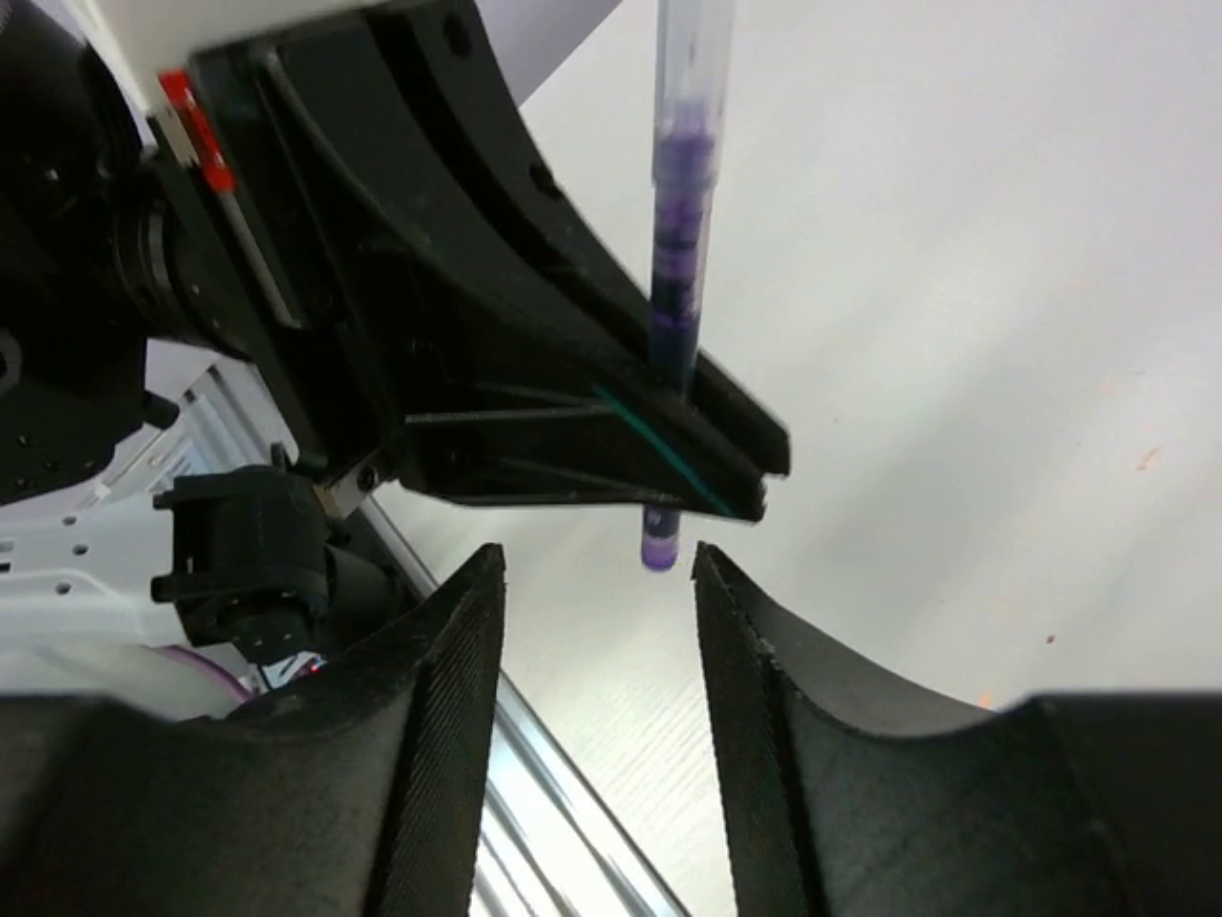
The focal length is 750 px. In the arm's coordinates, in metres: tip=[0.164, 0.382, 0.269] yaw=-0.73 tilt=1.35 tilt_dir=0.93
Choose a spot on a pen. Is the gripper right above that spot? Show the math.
Pen: at (694, 27)
Going straight down, the gripper lands at: (798, 721)
Gap right in the image ≈ 0.043 m (measured in the arm's xy plane; from this camera angle, the point appears left of the landing spot)
Gap up in the image ≈ 0.053 m
Image right, in the arm's axes = (cos(yaw), sin(yaw)) = (cos(-0.73), sin(-0.73)) = (0.745, -0.667)
Image up, in the arm's axes = (-sin(yaw), cos(yaw)) = (0.667, 0.745)
Move = gap right × image right + gap up × image up = 0.043 × (0.745, -0.667) + 0.053 × (0.667, 0.745) = (0.067, 0.011) m
Goal = tip + move = (0.164, 0.382) + (0.067, 0.011) = (0.231, 0.393) m
Length of the move = √(0.067² + 0.011²) = 0.068 m
Lined up (within 0.02 m)? 0.068 ≥ 0.02, so no
